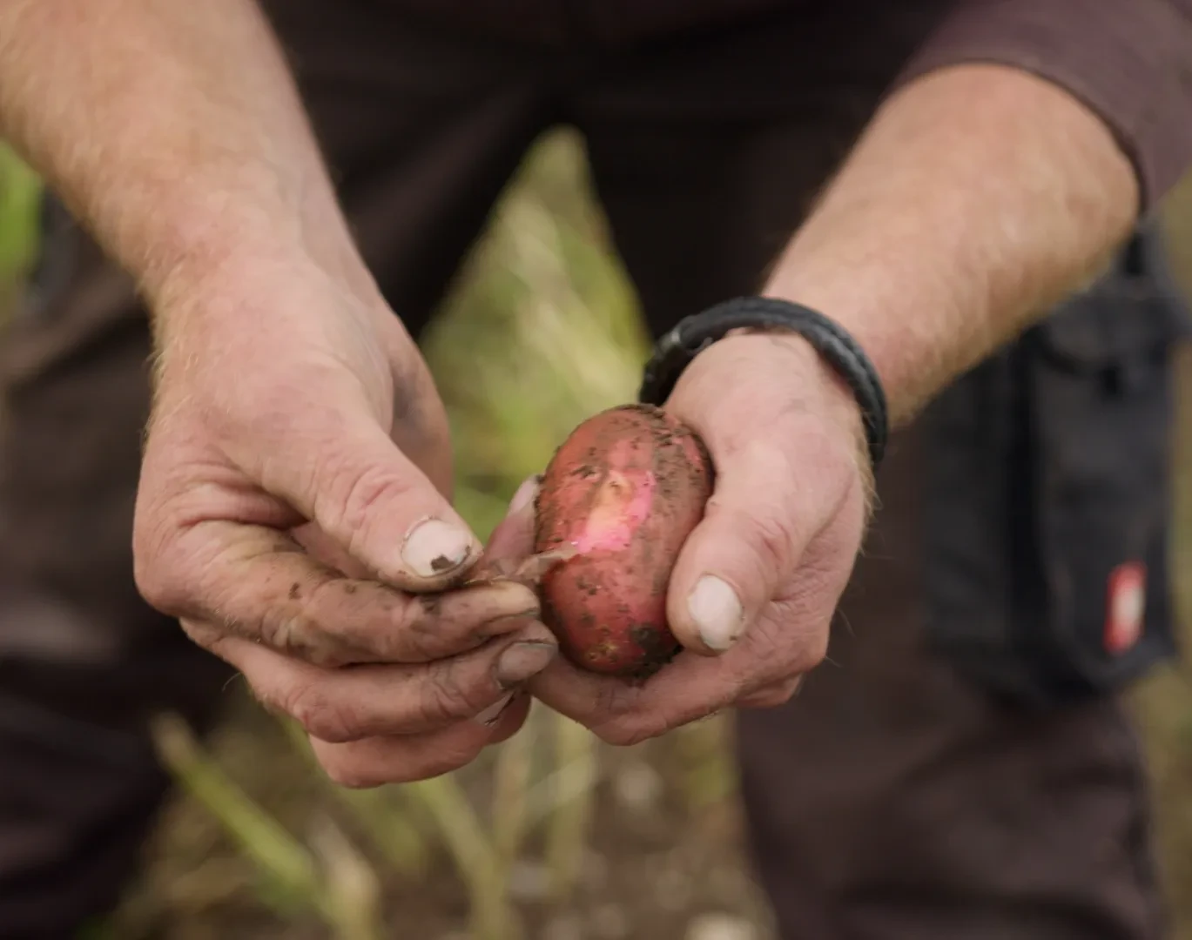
The real-world width of the red potato is close to four centimetres.
In the real world, the longest dimension of the red potato is about seven centimetres.
In camera coordinates, the red potato has a depth of fifty-two centimetres.
A string stretched from the red potato at (619, 533) to the black braided bracelet at (771, 318) would measure eight centimetres.
